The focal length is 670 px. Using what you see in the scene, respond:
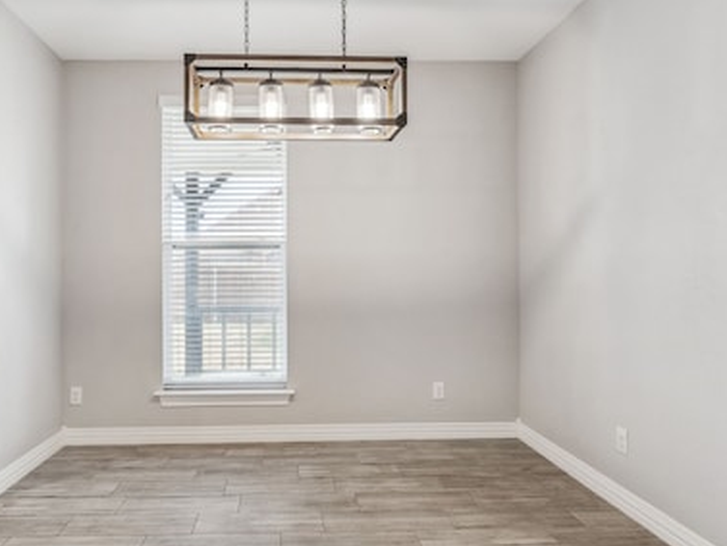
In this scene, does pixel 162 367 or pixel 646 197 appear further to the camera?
pixel 162 367

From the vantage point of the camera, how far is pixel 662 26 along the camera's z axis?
3187mm

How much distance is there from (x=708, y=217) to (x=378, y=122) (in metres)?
1.39

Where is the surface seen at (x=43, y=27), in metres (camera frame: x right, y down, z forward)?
(-1.99, -1.52, 4.03)

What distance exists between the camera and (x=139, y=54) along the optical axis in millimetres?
4575

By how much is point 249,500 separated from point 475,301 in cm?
229

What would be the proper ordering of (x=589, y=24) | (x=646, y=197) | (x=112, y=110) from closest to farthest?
(x=646, y=197), (x=589, y=24), (x=112, y=110)

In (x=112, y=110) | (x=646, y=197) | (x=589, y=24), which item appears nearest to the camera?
(x=646, y=197)

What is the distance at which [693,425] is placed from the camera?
116 inches

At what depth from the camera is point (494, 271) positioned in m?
5.07

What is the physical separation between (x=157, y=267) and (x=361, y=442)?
1.94 meters

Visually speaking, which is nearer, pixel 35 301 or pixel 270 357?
pixel 35 301

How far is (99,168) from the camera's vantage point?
4.68 m

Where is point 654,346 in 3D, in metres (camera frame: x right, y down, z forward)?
(1.34, 0.34, 3.25)

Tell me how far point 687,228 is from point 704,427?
0.83m

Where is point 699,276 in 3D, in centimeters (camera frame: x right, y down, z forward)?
(137, 2, 292)

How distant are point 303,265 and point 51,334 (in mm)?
1816

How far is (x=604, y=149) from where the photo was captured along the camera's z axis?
3741 millimetres

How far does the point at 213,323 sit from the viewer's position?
15.7 feet

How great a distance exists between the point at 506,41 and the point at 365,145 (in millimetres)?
1163

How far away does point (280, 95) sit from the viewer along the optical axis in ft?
9.41

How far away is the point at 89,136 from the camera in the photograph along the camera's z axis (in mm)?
4675
